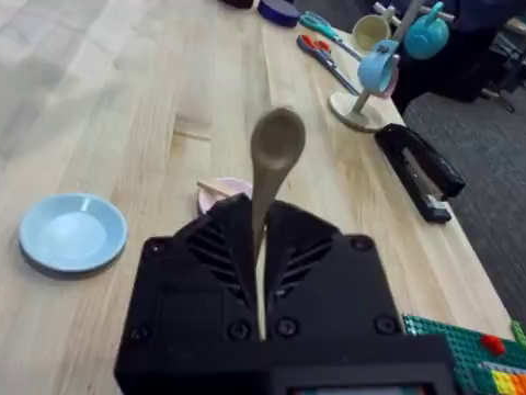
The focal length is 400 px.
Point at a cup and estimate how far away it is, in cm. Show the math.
Position in the image: (425, 38)
Opposite edges: (418, 20), (441, 47)
Apparent size = √((441 − 418)² + (47 − 20)²) = 35 px
Actual size ≈ 5.3 cm
Depth = focal length × actual size ÷ apparent size = 400 × 5.3 ÷ 35 = 60.6 cm
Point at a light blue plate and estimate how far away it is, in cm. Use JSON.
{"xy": [72, 232], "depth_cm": 32.6}
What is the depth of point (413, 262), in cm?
47.5
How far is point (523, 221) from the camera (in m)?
2.315
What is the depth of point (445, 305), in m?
0.440
